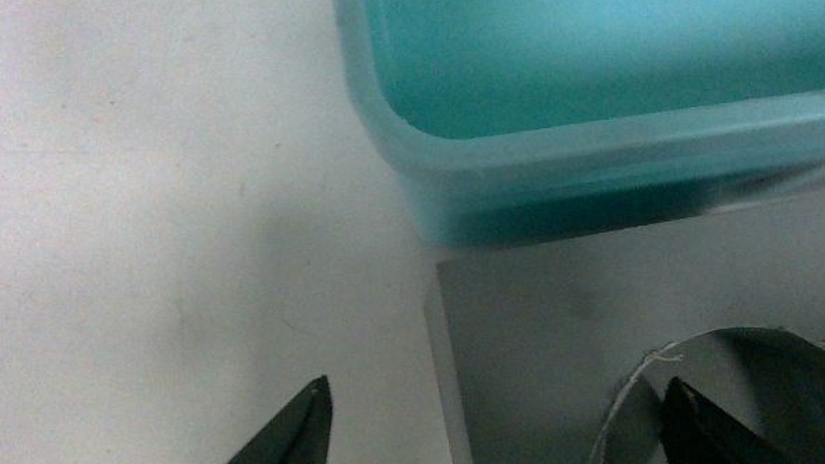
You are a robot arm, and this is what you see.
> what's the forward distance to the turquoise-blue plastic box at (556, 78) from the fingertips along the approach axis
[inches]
Roughly 4.3 in
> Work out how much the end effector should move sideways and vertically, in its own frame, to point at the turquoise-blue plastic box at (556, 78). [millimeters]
Right by 31 mm / up by 32 mm
